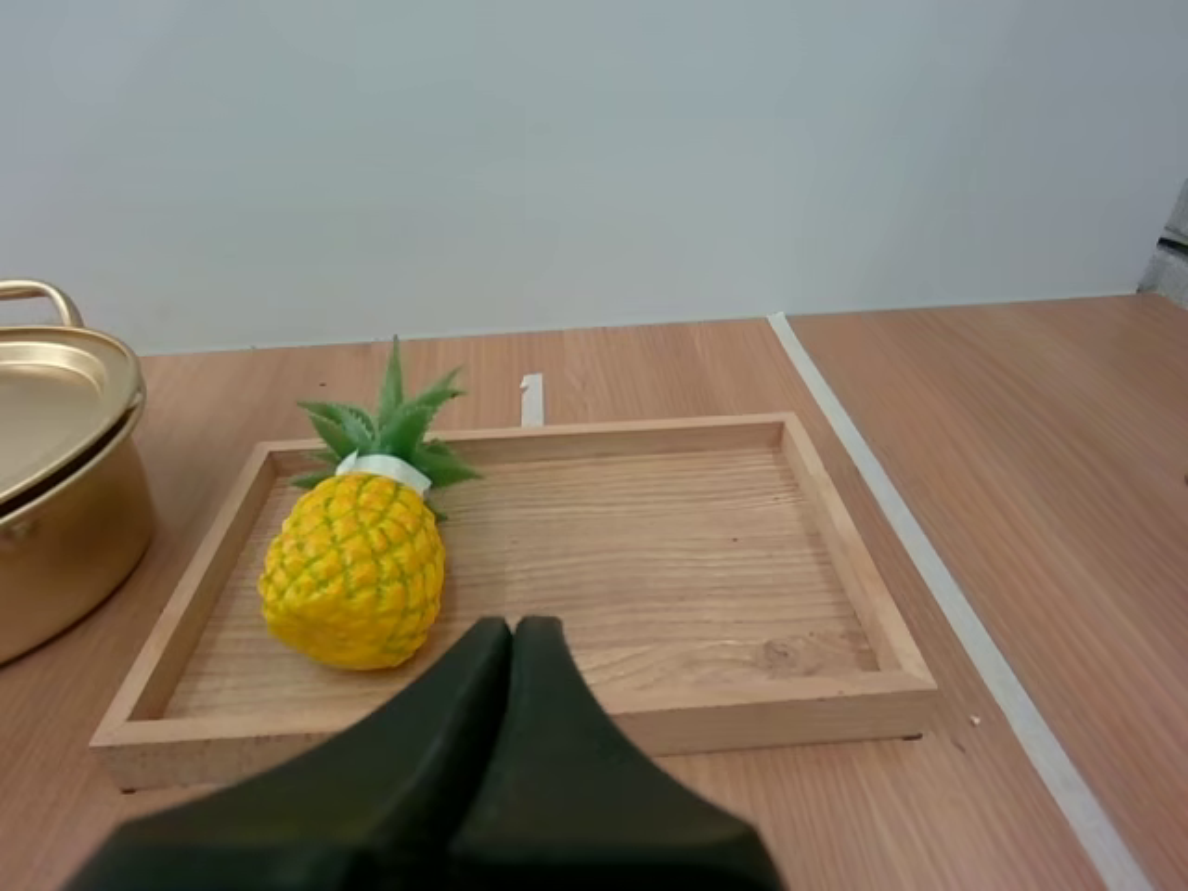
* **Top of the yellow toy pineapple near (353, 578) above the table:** 2.6 inches.
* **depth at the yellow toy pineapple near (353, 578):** 8.6 inches.
